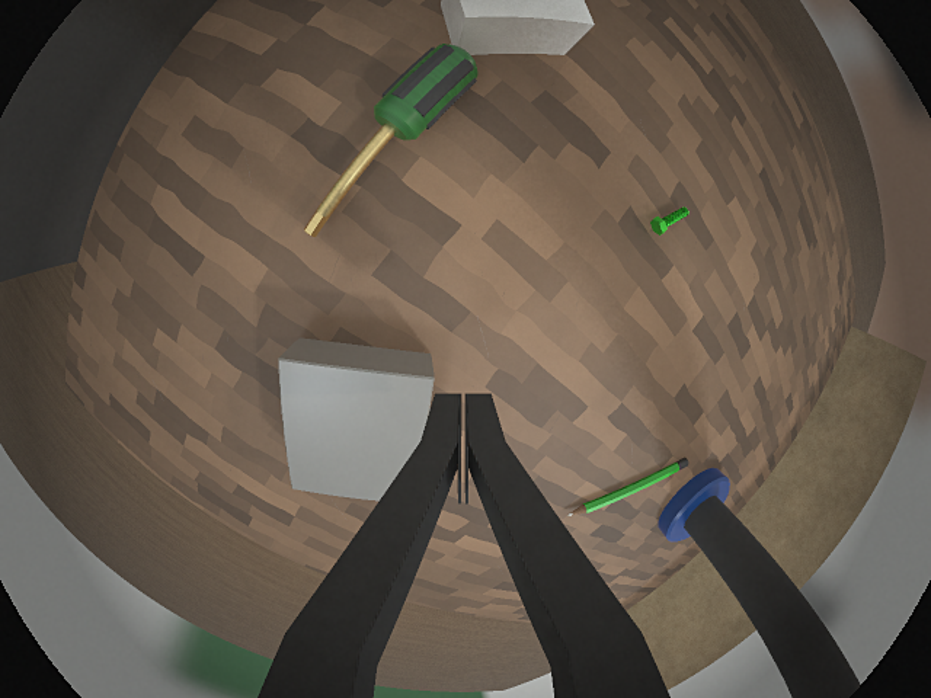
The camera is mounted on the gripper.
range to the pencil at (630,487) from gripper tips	19.0cm.
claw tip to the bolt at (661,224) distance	14.4cm.
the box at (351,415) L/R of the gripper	Left.
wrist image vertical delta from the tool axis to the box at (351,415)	1.5cm down.
